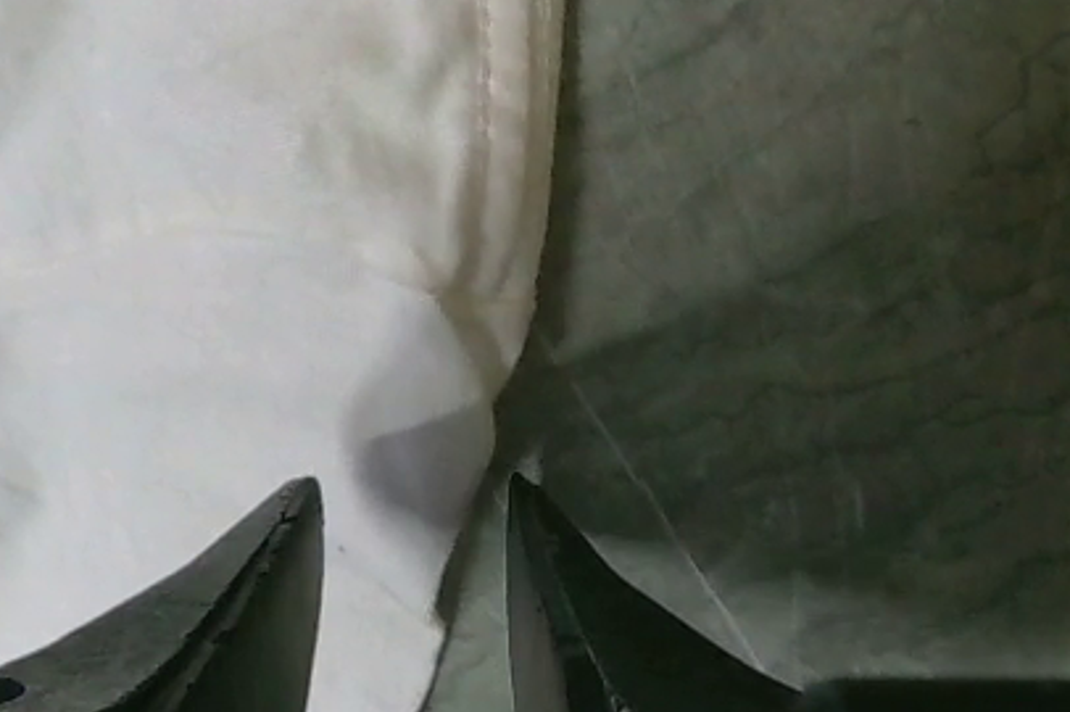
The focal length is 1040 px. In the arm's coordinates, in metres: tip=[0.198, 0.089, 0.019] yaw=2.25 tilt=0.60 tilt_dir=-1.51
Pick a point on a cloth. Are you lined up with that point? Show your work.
Cloth: at (67, 114)
Where the gripper would land if lowered straight down: (437, 481)
Gap right in the image ≈ -0.066 m
Gap up in the image ≈ 0.046 m
Image right, in the arm's axes = (cos(yaw), sin(yaw)) = (cos(2.25), sin(2.25)) = (-0.628, 0.778)
Image up, in the arm's axes = (-sin(yaw), cos(yaw)) = (-0.778, -0.628)
Move = gap right × image right + gap up × image up = -0.066 × (-0.628, 0.778) + 0.046 × (-0.778, -0.628) = (0.006, -0.080) m
New position = tip + move = (0.198, 0.089) + (0.006, -0.080) = (0.204, 0.009) m
Length of the move = √(0.006² + (-0.080)²) = 0.080 m
Lined up (within 0.02 m)? 0.080 ≥ 0.02, so no
